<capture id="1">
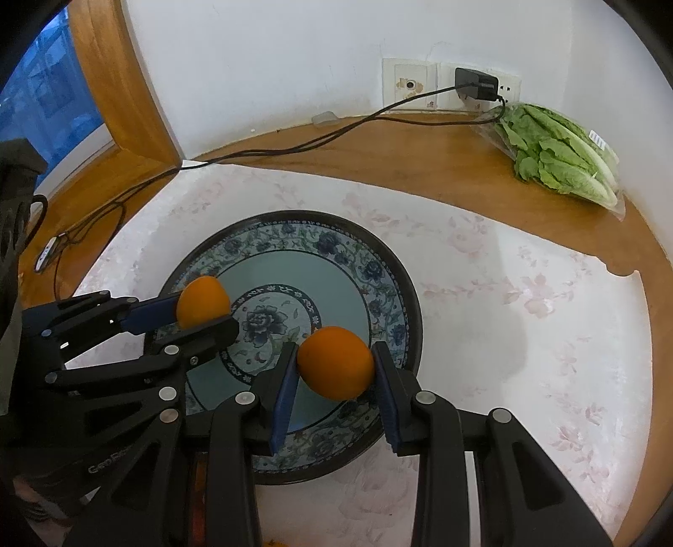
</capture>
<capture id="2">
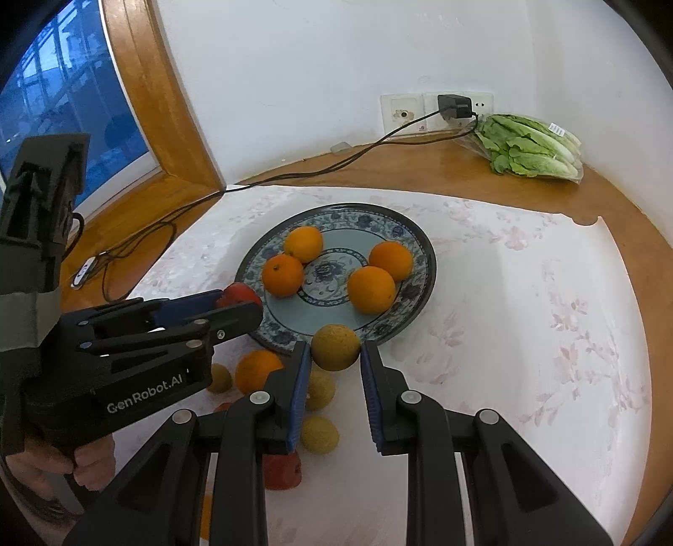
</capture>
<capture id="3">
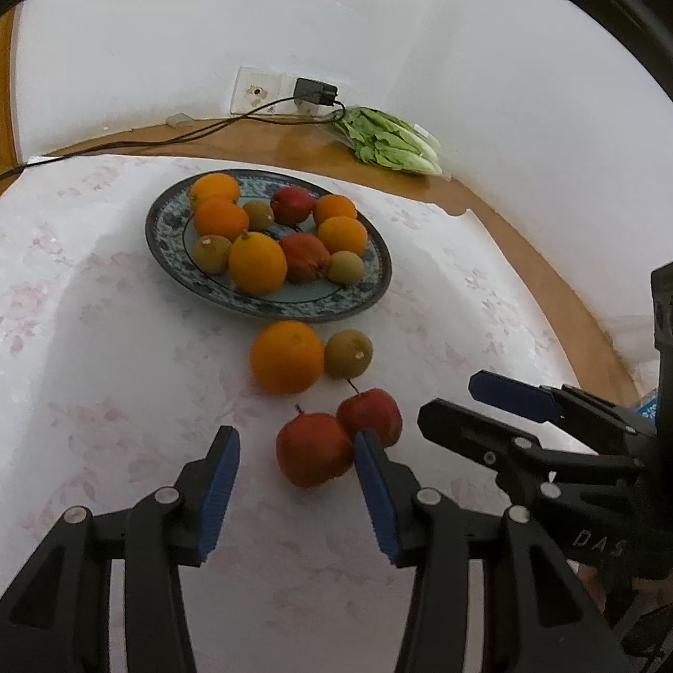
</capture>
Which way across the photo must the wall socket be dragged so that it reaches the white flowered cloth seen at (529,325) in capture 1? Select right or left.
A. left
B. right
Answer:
B
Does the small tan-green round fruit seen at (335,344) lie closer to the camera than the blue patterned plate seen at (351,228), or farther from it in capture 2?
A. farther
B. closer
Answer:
B
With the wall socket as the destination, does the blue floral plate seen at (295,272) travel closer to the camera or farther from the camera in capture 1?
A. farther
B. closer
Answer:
A
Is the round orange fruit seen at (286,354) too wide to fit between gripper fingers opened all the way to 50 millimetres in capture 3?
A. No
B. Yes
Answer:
A
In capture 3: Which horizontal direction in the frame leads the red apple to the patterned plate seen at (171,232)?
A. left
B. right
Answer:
A
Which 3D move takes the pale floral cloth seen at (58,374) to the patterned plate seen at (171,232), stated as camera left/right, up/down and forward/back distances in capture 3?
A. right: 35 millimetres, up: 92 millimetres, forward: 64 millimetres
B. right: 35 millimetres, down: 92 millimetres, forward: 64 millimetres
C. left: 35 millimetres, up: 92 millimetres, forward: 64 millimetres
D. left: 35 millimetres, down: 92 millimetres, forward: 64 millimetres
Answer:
A
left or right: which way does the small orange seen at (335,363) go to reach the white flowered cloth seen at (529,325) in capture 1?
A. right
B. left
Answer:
A
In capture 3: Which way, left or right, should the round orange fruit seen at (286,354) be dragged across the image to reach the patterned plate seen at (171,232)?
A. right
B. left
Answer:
B
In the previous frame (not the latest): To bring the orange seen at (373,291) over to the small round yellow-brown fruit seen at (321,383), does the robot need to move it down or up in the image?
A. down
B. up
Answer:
A
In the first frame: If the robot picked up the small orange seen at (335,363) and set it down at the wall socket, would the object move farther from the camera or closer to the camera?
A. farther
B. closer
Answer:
A
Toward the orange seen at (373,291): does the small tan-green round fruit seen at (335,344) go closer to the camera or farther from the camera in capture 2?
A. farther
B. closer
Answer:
A
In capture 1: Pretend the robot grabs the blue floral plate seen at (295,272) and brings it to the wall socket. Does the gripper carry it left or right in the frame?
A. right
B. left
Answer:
A
